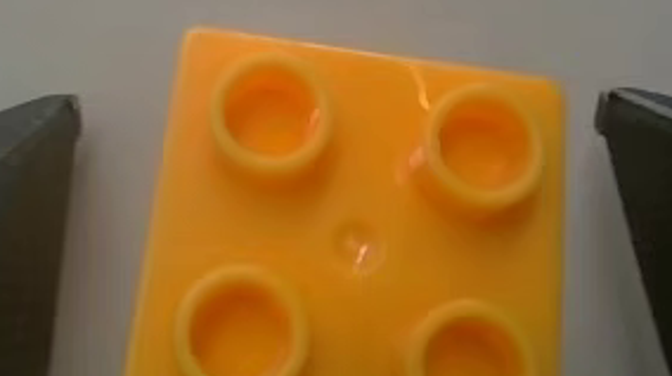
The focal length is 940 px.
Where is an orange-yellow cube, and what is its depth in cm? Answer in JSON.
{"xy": [351, 282], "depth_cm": 7.8}
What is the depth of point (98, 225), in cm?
10.2
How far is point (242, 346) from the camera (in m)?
0.075
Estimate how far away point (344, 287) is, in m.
0.077
